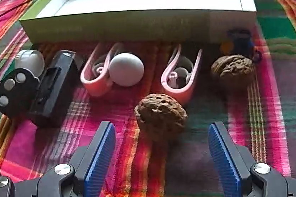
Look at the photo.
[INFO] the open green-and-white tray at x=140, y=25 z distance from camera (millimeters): 183
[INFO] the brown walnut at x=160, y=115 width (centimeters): 2.9
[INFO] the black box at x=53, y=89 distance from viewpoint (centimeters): 15.1
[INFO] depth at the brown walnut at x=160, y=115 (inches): 4.6
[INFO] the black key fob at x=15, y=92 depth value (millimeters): 157
